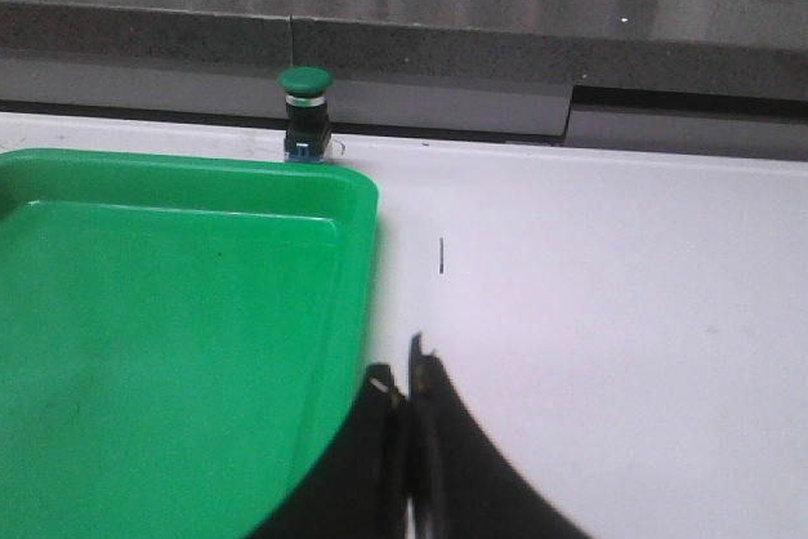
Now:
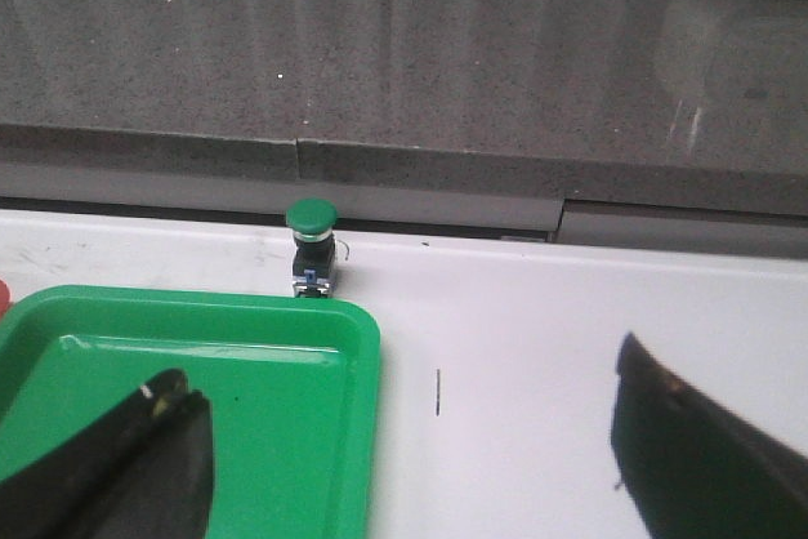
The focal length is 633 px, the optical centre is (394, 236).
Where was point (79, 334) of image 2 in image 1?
[49, 199]
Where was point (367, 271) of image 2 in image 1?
[364, 163]
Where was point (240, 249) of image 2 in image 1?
[228, 144]
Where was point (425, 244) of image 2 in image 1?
[425, 145]
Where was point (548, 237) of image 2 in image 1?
[554, 142]
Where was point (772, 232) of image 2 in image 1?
[789, 129]
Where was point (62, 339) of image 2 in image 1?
[31, 205]
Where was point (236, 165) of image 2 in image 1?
[226, 49]
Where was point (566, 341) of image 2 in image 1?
[578, 218]
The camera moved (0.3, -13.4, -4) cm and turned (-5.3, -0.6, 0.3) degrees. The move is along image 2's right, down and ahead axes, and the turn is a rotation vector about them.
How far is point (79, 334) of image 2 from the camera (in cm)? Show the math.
Match in image 1: (49, 199)
Lens distortion: small
Without the rotation = (49, 199) rotated by (5.3, 0.6, -0.3) degrees = (54, 142)
Parallax in y = 142 − 334 = -192 px
Pixels from centre = 142 − 236 = -94 px
Depth = (focal length × move down − pixels from centre × move ahead) / parallax = (633 × (-13.4) − (-94) × (-4)) / (-192) = (-8482.2 − 376) / (-192) = -8858.2 / (-192) = 46.1 cm
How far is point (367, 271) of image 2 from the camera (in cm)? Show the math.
Match in image 1: (364, 163)
Lens distortion: small
Without the rotation = (364, 163) rotated by (5.3, 0.6, -0.3) degrees = (370, 103)
Parallax in y = 103 − 271 = -168 px
Pixels from centre = 103 − 236 = -133 px
Depth = (focal length × move down − pixels from centre × move ahead) / parallax = (633 × (-13.4) − (-133) × (-4)) / (-168) = (-8482.2 − 532) / (-168) = -9014.2 / (-168) = 53.7 cm
